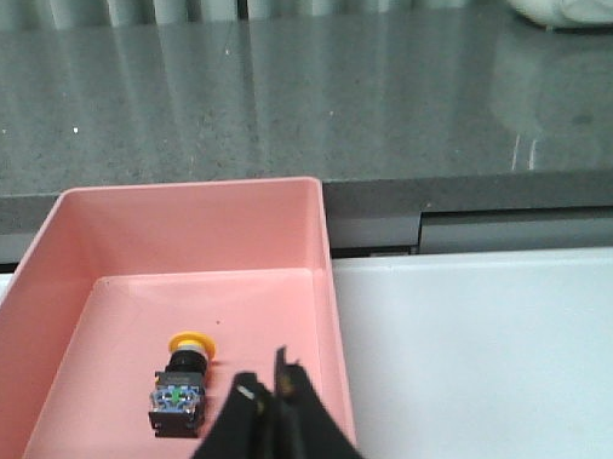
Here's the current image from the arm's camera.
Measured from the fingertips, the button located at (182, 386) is 0.332 meters away.
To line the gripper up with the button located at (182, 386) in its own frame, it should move 0.062 meters to the left and 0.174 meters down.
